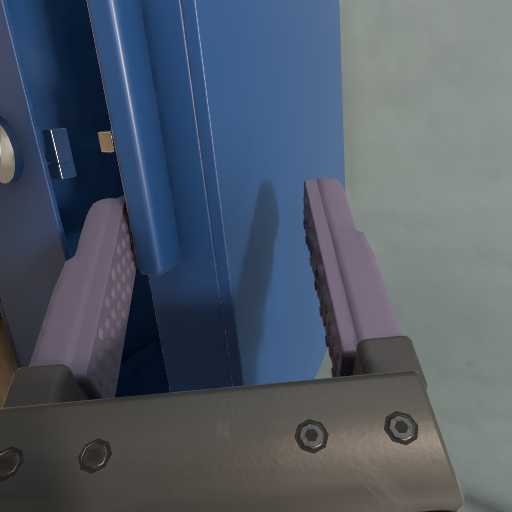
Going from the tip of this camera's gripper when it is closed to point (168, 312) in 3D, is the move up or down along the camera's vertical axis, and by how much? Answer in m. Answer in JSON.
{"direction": "down", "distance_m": 0.031}

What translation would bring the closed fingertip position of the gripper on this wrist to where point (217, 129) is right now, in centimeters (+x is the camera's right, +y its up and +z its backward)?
(0.1, 1.9, 1.5)

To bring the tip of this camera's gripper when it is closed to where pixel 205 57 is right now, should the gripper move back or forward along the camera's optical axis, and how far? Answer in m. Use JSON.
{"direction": "back", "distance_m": 0.022}

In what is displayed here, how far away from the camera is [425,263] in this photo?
0.45 metres

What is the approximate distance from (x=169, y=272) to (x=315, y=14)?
14.0 centimetres

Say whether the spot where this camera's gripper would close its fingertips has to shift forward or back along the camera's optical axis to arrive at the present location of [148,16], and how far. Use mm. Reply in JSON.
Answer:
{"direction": "back", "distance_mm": 22}

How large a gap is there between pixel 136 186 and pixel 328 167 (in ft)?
0.46

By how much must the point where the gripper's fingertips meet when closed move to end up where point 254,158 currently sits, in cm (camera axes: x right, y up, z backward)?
(1.0, 1.7, -0.9)

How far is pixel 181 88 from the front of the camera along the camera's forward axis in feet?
0.36

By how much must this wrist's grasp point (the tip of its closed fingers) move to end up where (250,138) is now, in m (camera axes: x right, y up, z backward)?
(0.009, 0.022, -0.005)

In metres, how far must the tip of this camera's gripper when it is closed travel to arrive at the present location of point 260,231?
0.02

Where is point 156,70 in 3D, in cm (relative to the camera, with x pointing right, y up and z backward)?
(-2.5, 4.7, -11.1)

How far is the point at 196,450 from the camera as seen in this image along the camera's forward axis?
0.209 feet

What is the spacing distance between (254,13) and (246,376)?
0.11 meters

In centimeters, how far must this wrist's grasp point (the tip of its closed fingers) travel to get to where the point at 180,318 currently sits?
3.5

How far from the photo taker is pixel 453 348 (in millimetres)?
482

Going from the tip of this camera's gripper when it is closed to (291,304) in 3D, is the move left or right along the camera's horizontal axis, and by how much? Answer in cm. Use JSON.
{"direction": "right", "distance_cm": 2.5}

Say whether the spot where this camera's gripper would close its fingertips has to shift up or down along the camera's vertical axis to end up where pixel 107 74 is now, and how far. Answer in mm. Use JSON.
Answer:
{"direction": "up", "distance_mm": 29}

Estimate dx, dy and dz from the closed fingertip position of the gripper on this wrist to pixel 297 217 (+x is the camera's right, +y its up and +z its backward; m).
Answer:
(0.028, 0.002, -0.053)

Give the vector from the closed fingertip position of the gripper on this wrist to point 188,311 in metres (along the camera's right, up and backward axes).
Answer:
(-0.010, -0.030, -0.005)
